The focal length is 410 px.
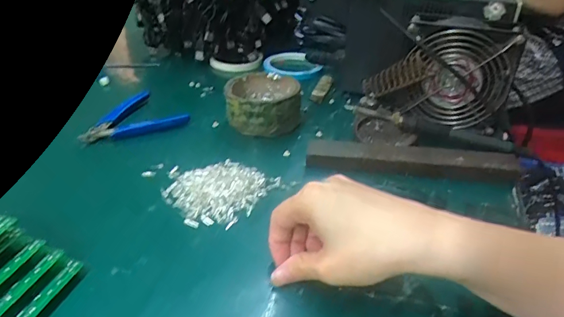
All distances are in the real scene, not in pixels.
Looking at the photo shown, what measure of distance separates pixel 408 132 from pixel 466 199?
100 mm

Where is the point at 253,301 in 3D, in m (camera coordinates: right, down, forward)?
(-0.020, 0.101, 0.293)

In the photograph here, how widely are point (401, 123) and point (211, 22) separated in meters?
0.305

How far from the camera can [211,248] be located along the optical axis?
32.8cm

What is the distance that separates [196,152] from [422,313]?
0.883 feet

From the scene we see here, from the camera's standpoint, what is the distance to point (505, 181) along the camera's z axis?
395 mm

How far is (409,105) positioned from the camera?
0.484 metres

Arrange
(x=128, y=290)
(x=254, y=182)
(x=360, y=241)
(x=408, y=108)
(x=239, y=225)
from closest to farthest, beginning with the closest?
(x=360, y=241) < (x=128, y=290) < (x=239, y=225) < (x=254, y=182) < (x=408, y=108)

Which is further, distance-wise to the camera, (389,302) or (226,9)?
(226,9)

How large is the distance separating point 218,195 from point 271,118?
0.120m

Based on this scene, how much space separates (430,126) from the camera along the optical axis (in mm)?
457

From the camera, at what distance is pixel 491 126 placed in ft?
1.534

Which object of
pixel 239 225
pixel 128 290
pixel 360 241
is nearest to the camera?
pixel 360 241

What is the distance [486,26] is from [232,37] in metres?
0.342

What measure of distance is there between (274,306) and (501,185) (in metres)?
0.251

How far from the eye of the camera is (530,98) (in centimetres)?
90.6

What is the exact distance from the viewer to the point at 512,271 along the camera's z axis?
245 millimetres

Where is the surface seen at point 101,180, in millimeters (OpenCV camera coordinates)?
(-173, 21, 396)

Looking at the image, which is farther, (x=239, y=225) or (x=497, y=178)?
(x=497, y=178)

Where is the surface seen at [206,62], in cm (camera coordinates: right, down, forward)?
(-11.3, -14.4, 62.0)

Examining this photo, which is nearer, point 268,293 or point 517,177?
point 268,293

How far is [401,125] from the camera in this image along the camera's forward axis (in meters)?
0.456

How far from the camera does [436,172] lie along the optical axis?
409 millimetres
